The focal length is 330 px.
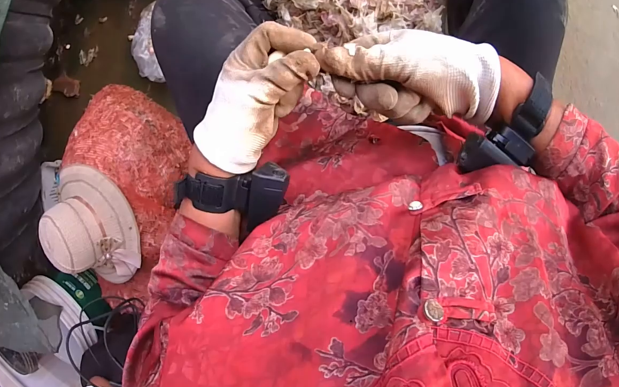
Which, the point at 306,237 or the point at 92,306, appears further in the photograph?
the point at 92,306

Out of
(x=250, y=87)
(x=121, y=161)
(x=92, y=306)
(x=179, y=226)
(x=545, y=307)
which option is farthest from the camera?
(x=92, y=306)

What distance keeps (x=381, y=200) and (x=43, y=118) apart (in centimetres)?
122.3

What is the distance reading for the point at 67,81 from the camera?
79.0cm

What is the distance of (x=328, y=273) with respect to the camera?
198mm

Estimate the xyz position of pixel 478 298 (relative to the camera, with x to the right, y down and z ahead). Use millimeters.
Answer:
(91, 59, 156)

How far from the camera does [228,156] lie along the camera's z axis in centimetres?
28.1

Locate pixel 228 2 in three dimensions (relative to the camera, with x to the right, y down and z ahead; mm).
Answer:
(-96, -220, 328)

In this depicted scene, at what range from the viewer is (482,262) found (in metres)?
0.167

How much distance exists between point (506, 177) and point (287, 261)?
0.168 metres

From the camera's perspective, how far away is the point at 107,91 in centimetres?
71.3

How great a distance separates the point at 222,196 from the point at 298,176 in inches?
3.30

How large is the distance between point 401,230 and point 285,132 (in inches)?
7.69

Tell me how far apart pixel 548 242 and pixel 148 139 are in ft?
2.424

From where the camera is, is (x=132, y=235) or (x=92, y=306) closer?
(x=132, y=235)

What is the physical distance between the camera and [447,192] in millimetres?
212

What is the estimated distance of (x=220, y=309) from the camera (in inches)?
8.57

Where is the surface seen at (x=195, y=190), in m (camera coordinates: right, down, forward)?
(-0.105, -0.001, 0.294)

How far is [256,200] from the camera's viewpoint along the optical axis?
1.026ft

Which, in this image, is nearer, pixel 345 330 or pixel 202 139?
pixel 345 330

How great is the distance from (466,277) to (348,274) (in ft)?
0.225

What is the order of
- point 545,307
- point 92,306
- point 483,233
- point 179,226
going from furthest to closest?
point 92,306 > point 179,226 > point 483,233 > point 545,307

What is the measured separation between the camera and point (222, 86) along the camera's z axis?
0.870ft
